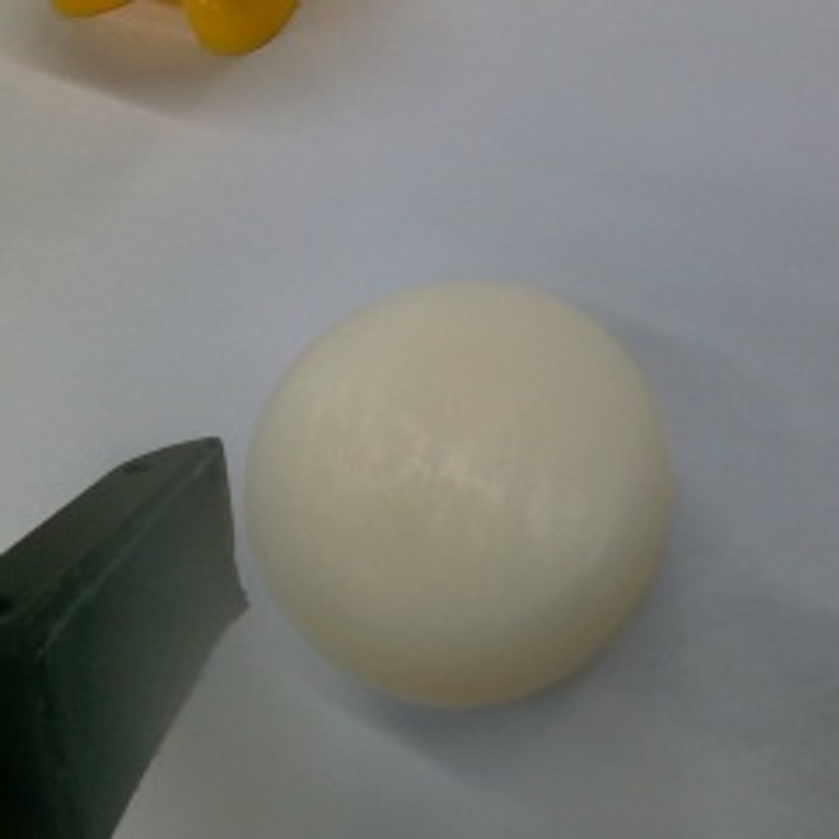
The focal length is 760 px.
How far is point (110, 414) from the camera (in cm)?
16.8
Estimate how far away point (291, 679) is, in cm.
13.7
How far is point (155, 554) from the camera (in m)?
0.076
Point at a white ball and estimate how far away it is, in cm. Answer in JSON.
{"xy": [459, 463], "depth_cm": 11.0}
